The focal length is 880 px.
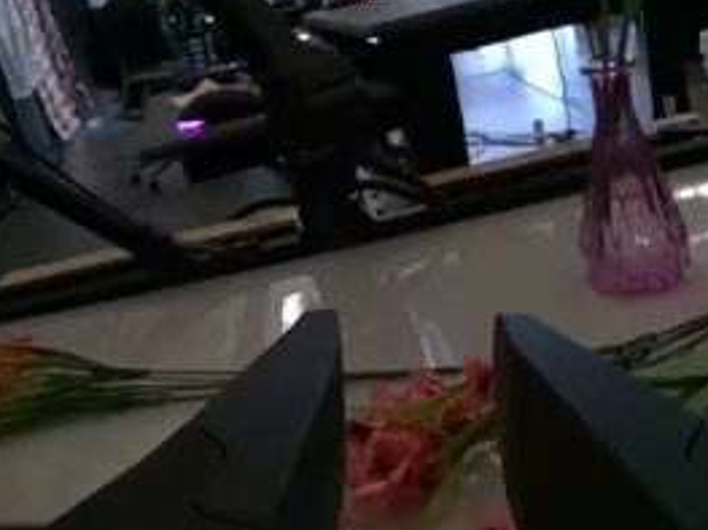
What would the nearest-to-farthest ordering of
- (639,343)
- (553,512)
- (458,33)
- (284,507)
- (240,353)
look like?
(284,507)
(553,512)
(639,343)
(240,353)
(458,33)

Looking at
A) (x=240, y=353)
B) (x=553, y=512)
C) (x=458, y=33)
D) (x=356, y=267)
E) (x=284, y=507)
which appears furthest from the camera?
(x=458, y=33)

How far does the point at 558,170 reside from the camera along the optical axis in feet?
2.629

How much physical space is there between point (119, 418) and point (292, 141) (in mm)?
281

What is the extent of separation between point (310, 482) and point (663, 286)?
0.513 meters

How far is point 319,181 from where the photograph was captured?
74.2cm

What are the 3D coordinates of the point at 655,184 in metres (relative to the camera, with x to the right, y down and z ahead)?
(0.185, -0.050, 0.540)

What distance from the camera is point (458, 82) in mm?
1223

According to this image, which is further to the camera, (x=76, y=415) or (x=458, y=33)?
(x=458, y=33)

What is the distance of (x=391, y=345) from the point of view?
56.5cm

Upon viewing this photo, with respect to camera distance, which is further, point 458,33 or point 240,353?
point 458,33

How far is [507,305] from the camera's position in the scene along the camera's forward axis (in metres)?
0.584

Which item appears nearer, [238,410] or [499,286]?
[238,410]

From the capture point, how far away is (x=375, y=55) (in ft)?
3.687

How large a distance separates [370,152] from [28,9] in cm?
470.8

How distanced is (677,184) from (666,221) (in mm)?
204

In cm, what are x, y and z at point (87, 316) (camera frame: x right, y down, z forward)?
(-22.3, 4.2, 73.5)

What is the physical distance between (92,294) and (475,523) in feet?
1.540

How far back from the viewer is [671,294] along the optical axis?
546mm

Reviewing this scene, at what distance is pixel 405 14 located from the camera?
3.844 feet

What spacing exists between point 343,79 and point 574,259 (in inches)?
9.64

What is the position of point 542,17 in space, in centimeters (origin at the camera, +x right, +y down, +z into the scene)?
(25.4, -33.5, 117.1)

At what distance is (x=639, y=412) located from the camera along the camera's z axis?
7.9 cm
